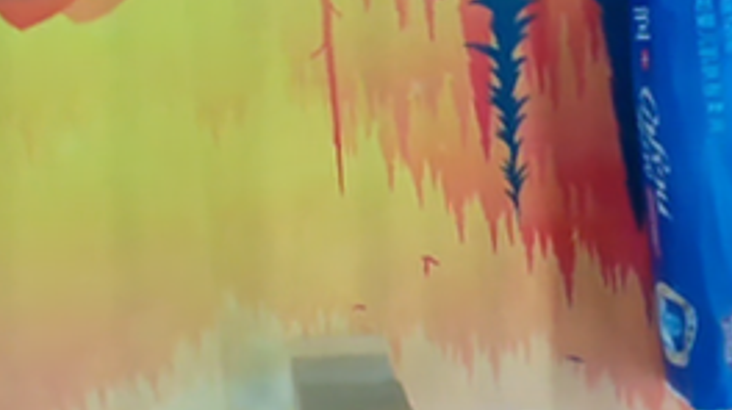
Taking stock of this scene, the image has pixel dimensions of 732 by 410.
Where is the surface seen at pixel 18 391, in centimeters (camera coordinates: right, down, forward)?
(-11.3, 6.0, 41.4)

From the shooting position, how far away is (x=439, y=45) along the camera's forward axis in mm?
408

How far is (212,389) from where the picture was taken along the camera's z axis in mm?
420

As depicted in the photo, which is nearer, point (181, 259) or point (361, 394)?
point (361, 394)

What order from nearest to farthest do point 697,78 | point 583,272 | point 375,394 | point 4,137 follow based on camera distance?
1. point 375,394
2. point 697,78
3. point 4,137
4. point 583,272

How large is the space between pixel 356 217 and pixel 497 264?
0.166 ft

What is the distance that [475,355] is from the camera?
0.43 m

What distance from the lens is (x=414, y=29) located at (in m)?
0.41

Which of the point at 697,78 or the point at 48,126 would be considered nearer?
the point at 697,78

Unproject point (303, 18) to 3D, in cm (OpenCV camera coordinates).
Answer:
(-2.0, -6.1, 40.2)

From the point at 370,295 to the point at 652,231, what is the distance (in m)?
0.10

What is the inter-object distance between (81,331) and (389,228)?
0.10 meters

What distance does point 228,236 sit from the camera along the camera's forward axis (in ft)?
1.35

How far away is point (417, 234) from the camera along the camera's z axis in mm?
418

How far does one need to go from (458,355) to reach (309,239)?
0.213 feet

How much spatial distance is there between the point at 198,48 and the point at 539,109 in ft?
0.37

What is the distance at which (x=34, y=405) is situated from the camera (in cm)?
41.6

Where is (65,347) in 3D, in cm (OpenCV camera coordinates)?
(-9.7, 4.6, 41.3)

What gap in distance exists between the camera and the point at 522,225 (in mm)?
421

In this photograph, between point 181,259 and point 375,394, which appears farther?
point 181,259

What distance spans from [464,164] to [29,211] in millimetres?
142

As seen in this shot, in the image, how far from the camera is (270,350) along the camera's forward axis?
16.52 inches

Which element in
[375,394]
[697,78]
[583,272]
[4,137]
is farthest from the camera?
[583,272]
